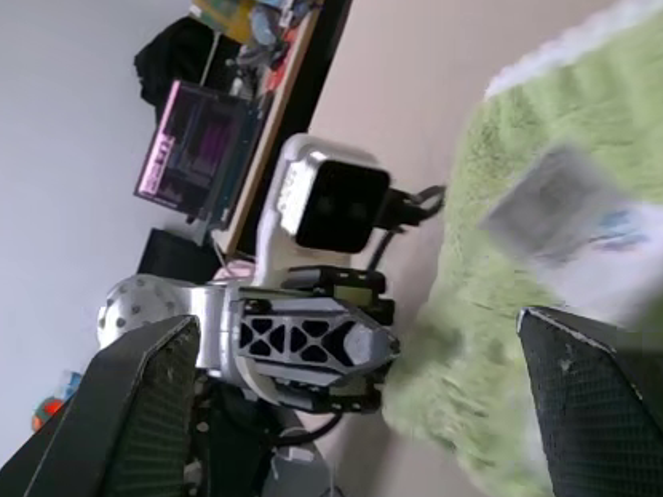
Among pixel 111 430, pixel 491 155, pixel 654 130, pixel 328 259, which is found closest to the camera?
pixel 111 430

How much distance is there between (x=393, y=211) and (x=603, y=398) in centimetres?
23.1

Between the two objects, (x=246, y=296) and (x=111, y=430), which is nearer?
(x=111, y=430)

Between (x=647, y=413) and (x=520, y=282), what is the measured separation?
112mm

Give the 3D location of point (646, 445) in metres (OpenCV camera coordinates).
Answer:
(0.034, 0.021, 0.068)

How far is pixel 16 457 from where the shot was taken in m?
0.065

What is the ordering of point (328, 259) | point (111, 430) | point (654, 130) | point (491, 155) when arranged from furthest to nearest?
point (328, 259), point (491, 155), point (654, 130), point (111, 430)

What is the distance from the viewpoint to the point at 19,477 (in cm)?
6.3

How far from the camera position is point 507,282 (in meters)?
0.185

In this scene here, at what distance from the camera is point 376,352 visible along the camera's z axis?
0.719ft

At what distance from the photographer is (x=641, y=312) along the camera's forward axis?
0.420ft

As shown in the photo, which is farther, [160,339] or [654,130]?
[654,130]

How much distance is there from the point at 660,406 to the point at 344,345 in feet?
0.545

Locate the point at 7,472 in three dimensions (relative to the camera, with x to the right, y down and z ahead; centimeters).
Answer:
(-3.4, 2.4, 6.4)

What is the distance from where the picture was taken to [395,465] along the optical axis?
301 mm

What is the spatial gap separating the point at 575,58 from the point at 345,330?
0.115m

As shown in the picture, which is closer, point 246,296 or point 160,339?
point 160,339

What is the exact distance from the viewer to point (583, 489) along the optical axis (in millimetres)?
82

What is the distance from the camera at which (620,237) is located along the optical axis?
14.4 centimetres

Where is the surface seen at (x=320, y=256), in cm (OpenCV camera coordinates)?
(-0.5, 0.4, 29.4)

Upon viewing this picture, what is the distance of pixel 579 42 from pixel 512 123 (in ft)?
0.097

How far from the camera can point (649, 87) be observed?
154 mm

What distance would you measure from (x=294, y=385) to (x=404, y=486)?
3.04 inches
